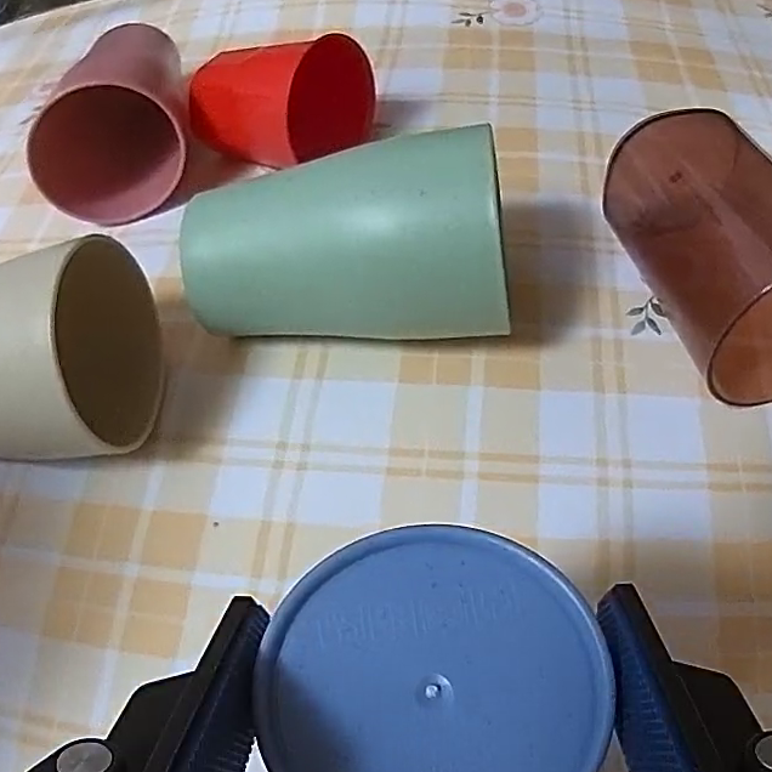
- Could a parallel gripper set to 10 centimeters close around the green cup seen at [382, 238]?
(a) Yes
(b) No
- a
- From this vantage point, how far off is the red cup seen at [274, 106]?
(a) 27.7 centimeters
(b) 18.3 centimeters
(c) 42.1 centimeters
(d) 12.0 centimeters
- a
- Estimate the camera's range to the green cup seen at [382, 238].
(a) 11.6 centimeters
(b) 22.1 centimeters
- b
